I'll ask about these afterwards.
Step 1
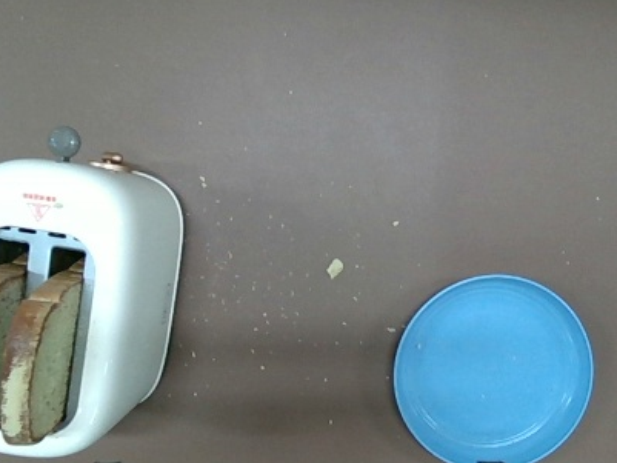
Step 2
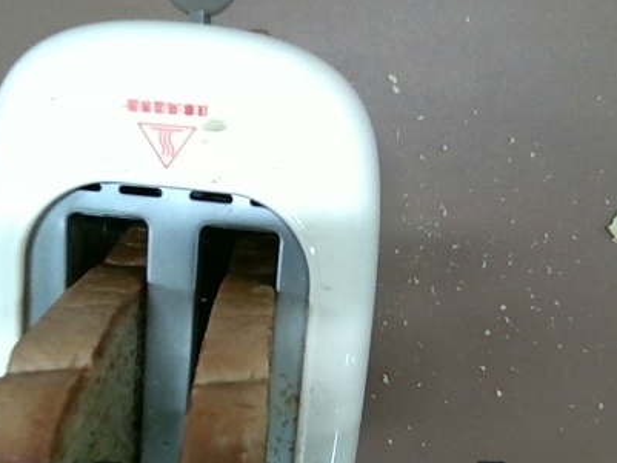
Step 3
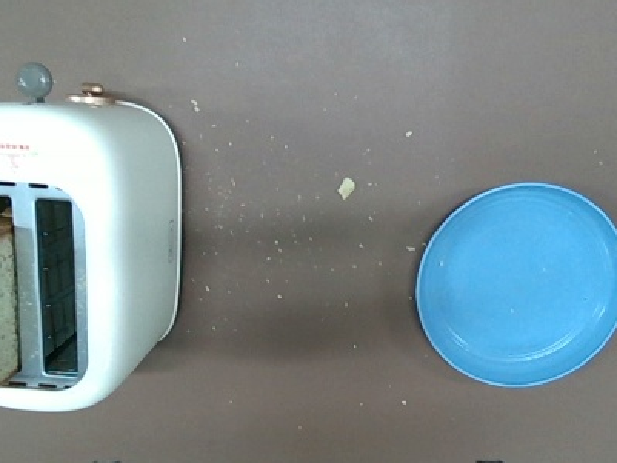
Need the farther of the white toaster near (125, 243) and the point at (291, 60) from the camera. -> point at (291, 60)
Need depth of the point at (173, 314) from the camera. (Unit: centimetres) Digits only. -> 57.0
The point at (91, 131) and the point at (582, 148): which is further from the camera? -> point at (582, 148)
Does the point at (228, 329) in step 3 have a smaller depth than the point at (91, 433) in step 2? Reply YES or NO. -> NO
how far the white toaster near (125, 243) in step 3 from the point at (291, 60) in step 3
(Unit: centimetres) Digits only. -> 22.4
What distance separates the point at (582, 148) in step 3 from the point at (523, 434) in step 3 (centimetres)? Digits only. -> 29.3
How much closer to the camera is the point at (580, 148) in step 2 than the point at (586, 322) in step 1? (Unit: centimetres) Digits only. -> 25.6
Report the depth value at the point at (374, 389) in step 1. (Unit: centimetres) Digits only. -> 59.7
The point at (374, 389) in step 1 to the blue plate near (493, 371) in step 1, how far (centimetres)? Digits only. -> 12.1
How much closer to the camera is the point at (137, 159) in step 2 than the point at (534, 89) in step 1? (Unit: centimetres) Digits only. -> 40.1
